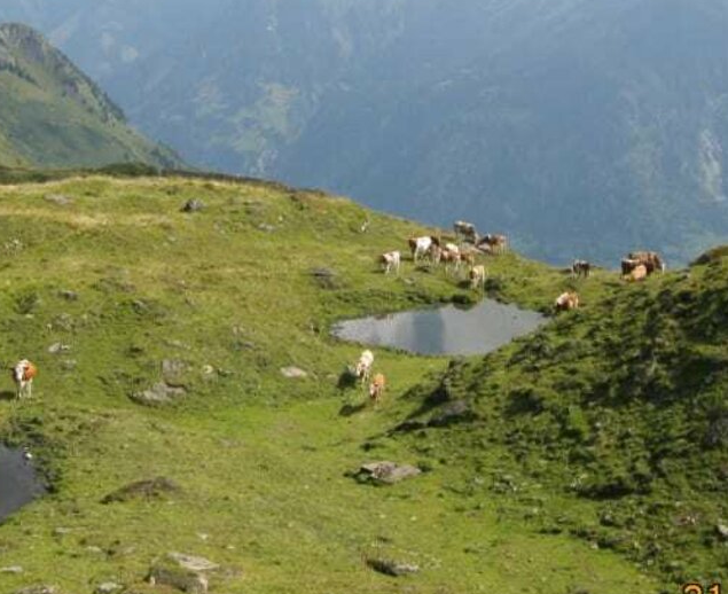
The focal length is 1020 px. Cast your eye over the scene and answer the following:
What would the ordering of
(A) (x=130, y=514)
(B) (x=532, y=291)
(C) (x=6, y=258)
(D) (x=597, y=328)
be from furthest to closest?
(B) (x=532, y=291) → (C) (x=6, y=258) → (D) (x=597, y=328) → (A) (x=130, y=514)

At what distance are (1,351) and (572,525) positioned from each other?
29028 mm

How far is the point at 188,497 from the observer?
3495 cm

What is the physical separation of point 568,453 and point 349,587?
1446 centimetres

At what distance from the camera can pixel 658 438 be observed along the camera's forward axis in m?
39.1

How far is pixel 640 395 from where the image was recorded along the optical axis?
138 feet

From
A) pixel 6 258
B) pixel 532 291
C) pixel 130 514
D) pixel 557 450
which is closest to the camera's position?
pixel 130 514

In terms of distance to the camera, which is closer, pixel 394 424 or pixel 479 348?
pixel 394 424

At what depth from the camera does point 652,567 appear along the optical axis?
3260cm

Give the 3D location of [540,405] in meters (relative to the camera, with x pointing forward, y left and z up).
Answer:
(44.04, -7.23, -4.42)

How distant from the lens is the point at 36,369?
159ft

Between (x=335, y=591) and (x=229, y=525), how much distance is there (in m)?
5.82

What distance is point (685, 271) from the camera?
56.9 m

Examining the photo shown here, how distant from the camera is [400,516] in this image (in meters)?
36.8

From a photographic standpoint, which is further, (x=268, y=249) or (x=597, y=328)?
(x=268, y=249)

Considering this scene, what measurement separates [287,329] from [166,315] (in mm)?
7896

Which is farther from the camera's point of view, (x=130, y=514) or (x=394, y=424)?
(x=394, y=424)

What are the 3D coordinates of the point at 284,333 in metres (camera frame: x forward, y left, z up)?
(59.58, 4.64, -2.08)

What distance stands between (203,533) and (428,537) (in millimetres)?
7746

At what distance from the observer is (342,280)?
73.2m

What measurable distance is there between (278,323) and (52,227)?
20.2 meters

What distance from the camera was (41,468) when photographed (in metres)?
38.1

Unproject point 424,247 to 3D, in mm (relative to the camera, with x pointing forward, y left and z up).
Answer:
(80780, -4671, 3949)
